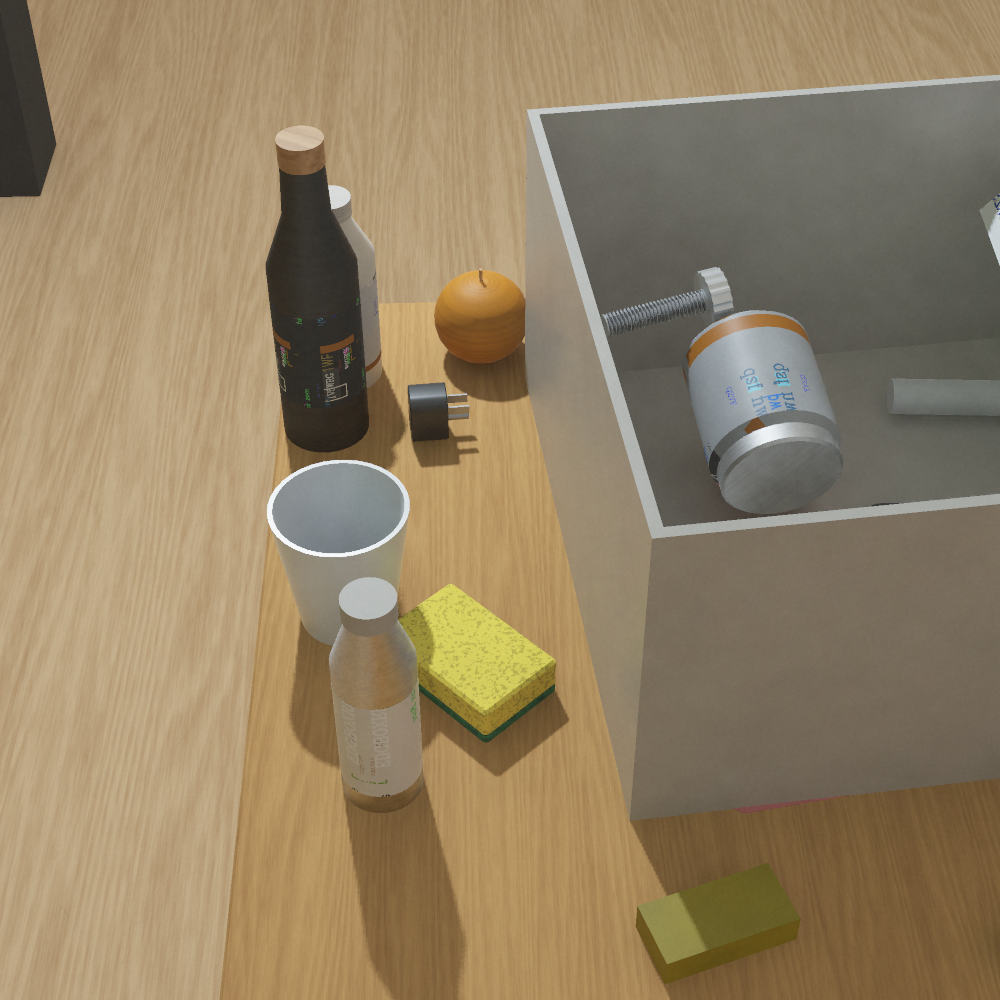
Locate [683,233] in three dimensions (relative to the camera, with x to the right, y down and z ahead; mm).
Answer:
(126, -183, 1165)

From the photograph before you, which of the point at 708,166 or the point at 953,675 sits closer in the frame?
the point at 953,675

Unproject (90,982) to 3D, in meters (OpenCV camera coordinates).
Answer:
(-0.465, 0.548, 1.928)

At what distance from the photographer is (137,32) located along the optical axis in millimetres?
3587

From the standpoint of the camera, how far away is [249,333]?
110.90 inches

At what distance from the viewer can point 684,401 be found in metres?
1.22

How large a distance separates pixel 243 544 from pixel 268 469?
0.16 meters

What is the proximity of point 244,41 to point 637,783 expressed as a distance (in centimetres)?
292.0

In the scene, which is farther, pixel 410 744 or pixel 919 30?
pixel 919 30

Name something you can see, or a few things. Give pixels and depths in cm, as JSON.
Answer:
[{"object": "jar", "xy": [762, 412], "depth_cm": 103.7}, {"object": "block", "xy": [717, 923], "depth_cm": 87.9}]

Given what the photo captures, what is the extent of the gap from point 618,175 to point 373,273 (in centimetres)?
18.4

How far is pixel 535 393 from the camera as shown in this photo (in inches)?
46.73

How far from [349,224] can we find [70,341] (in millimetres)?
1757

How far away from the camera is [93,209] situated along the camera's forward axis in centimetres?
309.2

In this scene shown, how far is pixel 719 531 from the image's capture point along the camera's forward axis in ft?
2.64

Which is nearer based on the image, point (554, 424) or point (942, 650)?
point (942, 650)

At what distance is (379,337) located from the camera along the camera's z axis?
1.22 m

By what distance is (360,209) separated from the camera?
121.58 inches
